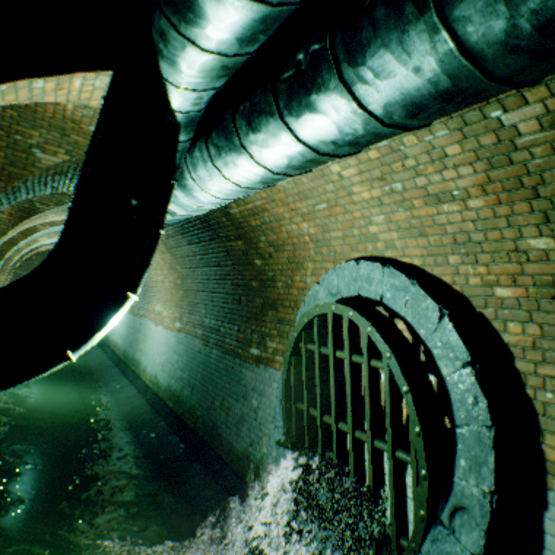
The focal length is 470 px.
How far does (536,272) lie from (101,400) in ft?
41.4

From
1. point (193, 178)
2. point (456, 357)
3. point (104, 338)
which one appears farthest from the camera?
point (104, 338)

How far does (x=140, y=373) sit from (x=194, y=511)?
8.40 m

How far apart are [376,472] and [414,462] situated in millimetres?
647

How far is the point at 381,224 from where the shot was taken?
4.51 m

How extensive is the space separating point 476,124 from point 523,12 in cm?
207

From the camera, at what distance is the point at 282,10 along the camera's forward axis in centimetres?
183

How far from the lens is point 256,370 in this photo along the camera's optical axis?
7.80 meters

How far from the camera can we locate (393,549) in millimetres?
4178

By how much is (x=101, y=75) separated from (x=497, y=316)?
3634mm

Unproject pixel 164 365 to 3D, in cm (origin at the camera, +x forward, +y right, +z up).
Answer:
(1286, -286, -222)

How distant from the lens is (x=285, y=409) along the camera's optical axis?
19.2 ft

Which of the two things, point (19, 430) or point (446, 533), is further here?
point (19, 430)

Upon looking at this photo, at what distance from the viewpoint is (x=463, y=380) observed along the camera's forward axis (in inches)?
143

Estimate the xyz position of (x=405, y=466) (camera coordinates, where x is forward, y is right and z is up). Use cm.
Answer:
(418, 113, -162)

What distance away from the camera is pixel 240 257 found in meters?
8.23

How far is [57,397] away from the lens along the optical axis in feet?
45.0

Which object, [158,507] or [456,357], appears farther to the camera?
[158,507]

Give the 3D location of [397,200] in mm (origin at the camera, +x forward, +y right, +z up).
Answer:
(4118, 1109, 707)

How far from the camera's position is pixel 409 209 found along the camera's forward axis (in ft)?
13.3

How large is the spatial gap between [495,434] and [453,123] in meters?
2.26

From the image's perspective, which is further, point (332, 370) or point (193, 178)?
point (332, 370)

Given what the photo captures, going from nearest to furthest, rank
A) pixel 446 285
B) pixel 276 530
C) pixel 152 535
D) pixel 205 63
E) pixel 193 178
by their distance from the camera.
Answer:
pixel 205 63, pixel 193 178, pixel 446 285, pixel 276 530, pixel 152 535
